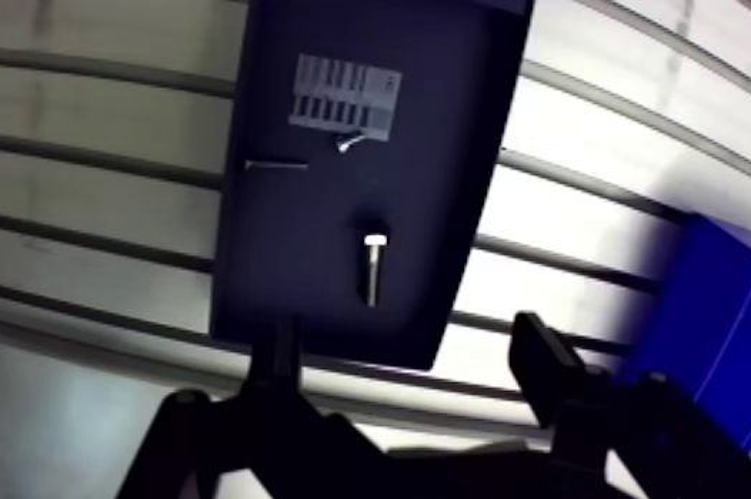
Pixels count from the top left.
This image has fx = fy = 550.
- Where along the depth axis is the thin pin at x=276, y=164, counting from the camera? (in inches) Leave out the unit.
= 10.6
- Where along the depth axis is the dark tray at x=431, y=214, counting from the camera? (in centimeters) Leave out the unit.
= 28.5
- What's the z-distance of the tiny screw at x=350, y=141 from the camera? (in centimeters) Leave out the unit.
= 26.3
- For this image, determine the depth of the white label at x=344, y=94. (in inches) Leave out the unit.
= 10.1
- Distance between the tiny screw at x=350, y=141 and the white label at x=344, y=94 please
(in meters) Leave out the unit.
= 0.024
